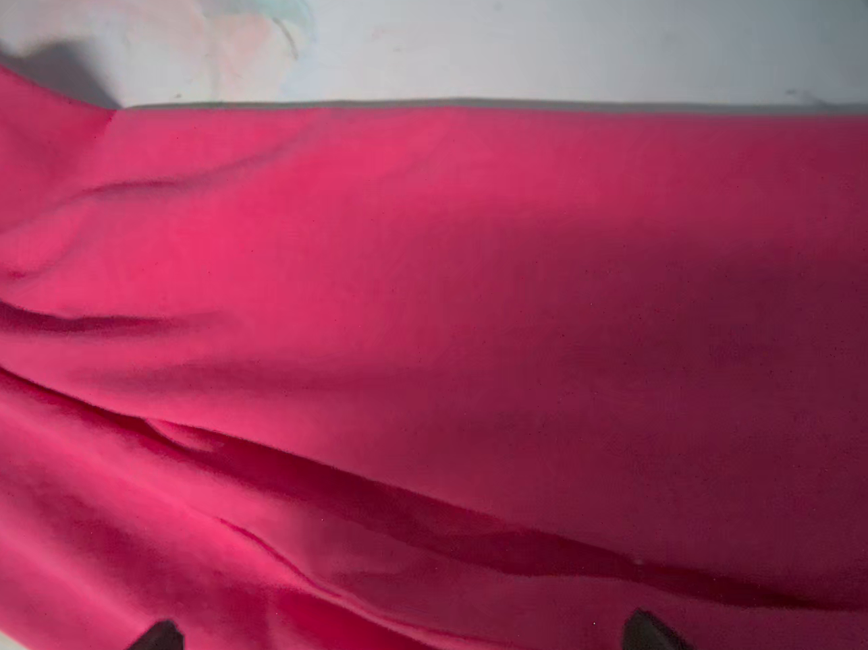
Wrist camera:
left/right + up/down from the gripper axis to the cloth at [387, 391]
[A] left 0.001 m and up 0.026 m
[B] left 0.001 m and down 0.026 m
A
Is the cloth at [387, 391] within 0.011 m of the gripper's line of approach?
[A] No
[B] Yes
A
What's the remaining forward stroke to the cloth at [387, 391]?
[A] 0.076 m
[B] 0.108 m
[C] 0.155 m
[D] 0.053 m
D
